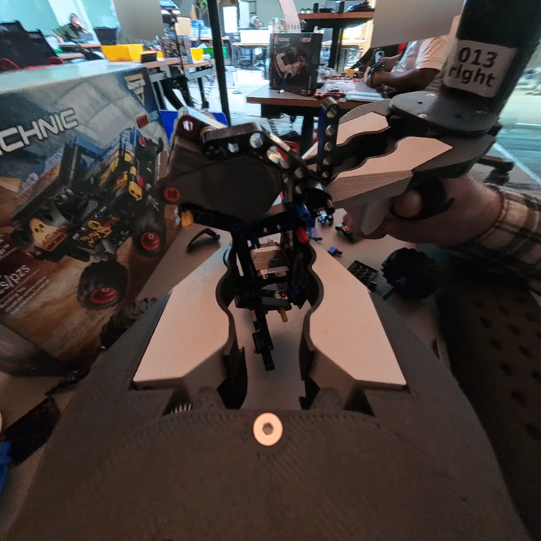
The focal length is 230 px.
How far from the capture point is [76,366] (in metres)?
0.198

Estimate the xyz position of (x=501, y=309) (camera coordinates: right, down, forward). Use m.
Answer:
(0.224, 0.037, 0.226)

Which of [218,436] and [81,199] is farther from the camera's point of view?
[81,199]

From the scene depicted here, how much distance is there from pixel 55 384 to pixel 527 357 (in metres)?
0.400

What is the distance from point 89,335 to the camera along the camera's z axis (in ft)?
0.679

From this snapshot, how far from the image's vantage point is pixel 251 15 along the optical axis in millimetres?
4507

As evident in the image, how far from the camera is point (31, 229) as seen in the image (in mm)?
153

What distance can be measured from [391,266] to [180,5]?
3.494 metres

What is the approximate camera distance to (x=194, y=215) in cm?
10.0

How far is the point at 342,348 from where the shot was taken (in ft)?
0.233

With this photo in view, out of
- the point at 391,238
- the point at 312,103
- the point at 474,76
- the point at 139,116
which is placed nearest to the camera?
the point at 474,76

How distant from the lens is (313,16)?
181.4cm

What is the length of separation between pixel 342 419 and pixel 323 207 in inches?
3.82

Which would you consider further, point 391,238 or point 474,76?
point 391,238

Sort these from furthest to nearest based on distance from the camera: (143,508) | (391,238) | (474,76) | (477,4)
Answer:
1. (391,238)
2. (474,76)
3. (477,4)
4. (143,508)

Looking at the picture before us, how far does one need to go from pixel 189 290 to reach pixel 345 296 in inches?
2.45

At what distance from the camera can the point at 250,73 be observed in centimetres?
447.7

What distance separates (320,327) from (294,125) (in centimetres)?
277.7

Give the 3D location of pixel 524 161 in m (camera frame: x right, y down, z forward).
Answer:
(2.511, -1.084, 2.292)

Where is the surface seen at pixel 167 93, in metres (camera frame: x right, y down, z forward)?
(-1.158, -1.986, 2.585)

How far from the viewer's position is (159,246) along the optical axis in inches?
11.87

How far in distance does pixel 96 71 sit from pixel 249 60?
20.266 feet

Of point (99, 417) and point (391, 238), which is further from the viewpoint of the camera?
point (391, 238)
